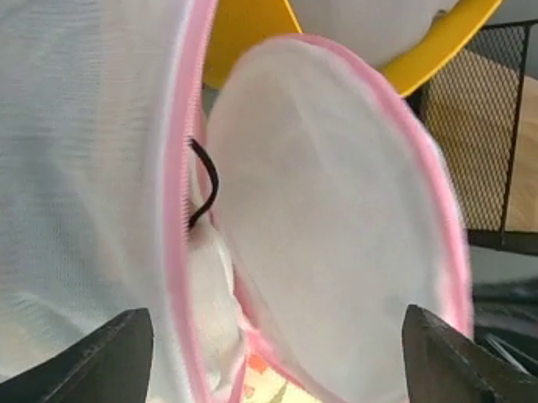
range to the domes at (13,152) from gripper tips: 9.5cm
